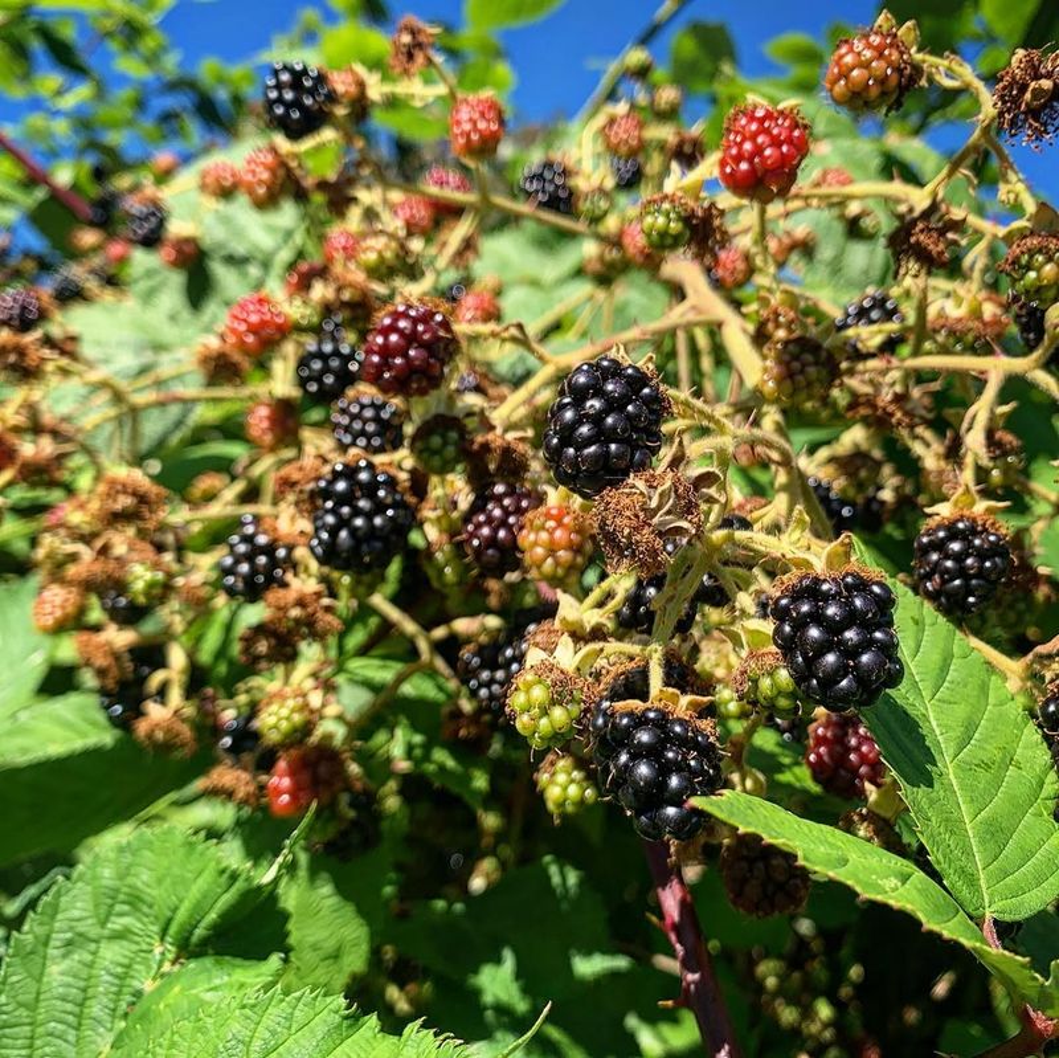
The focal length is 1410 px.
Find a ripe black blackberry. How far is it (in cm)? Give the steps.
Position in the image: (602, 425)
Edge pixels: (568, 487), (636, 367)
Span in pixels = √((636 - 568)² + (487 - 367)²) = 138 px
Real span ≈ 2.1 cm
Distance = focal length × real span / span in pixels = 1410 × 2.1 / 138 = 21.5 cm
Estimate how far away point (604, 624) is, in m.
0.22
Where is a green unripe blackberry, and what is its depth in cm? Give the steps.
Position in the image: (544, 706)
Edge pixels: (544, 664), (546, 748)
Span in pixels = √((546 - 544)² + (748 - 664)²) = 84 px
Real span ≈ 1.3 cm
Distance = focal length × real span / span in pixels = 1410 × 1.3 / 84 = 21.8 cm
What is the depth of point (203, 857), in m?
0.25
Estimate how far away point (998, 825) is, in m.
0.20
